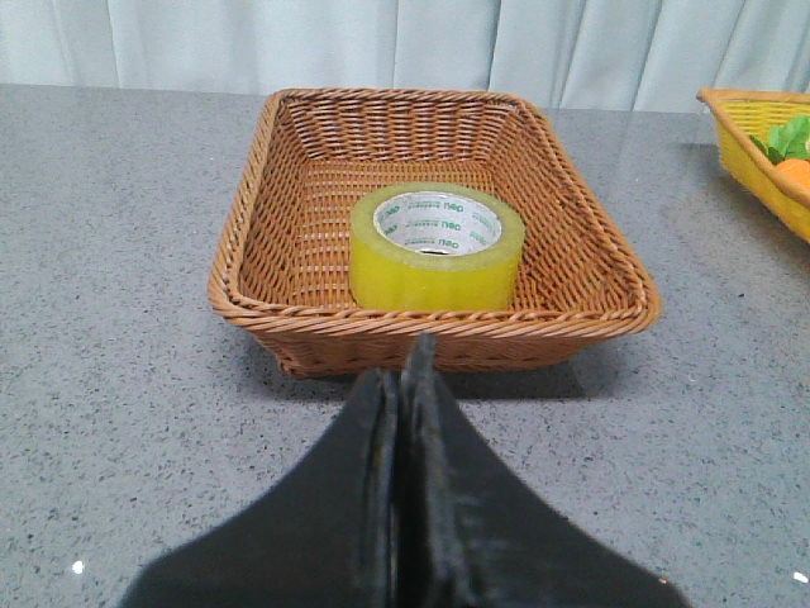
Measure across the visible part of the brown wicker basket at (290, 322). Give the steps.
True size ≈ 24.4 cm
Edge pixels: (222, 236), (611, 221)
Size in pixels = √((611 − 222)² + (236 − 221)²) = 389 px
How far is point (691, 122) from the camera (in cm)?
77.0
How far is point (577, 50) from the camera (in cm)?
73.8
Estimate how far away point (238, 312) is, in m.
0.300
